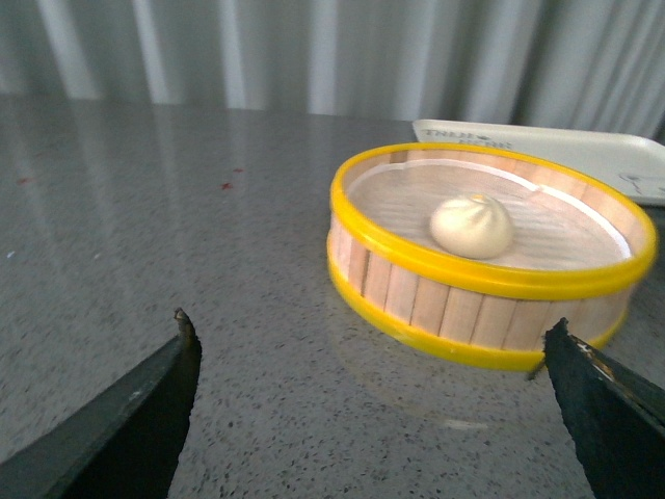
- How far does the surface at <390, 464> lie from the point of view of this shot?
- The distance from the camera to the surface at <390, 464> is 18.9 cm.
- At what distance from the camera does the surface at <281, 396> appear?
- From the viewpoint of this photo, the surface at <281, 396> is 21.8 cm away.
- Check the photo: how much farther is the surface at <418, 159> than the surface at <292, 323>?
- The extra depth of the surface at <418, 159> over the surface at <292, 323> is 12.6 cm.
